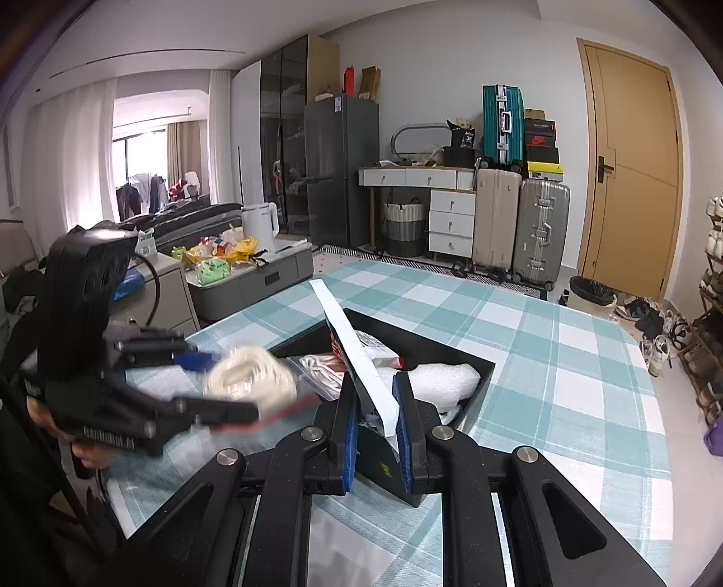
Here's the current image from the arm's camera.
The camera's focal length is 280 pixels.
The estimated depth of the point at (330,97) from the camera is 184 cm.
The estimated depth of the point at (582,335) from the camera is 38 cm.
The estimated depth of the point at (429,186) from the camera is 184 cm.
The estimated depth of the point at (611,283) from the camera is 167 cm.
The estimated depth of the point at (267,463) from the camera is 7 cm.
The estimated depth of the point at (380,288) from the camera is 55 cm.
